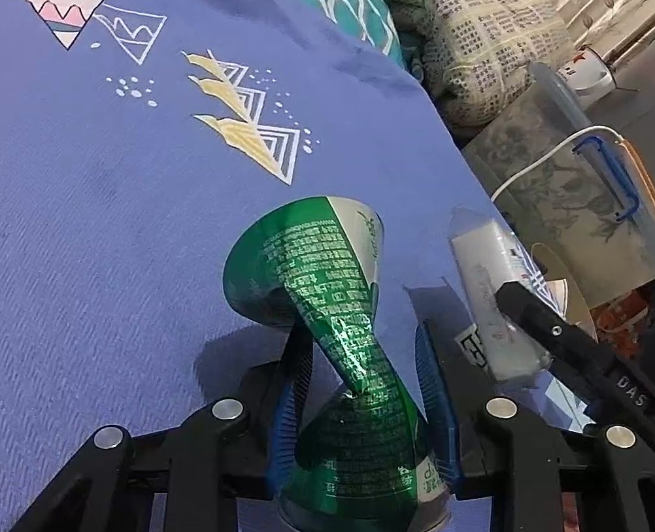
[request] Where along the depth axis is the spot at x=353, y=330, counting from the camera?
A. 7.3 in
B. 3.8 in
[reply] B
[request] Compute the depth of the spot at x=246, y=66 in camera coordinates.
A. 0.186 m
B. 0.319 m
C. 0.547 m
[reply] B
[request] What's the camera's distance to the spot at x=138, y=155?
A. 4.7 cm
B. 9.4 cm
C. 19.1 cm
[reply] C
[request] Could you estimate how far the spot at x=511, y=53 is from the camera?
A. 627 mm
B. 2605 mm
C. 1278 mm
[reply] A
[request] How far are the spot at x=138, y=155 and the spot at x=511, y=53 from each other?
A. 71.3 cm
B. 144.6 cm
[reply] A
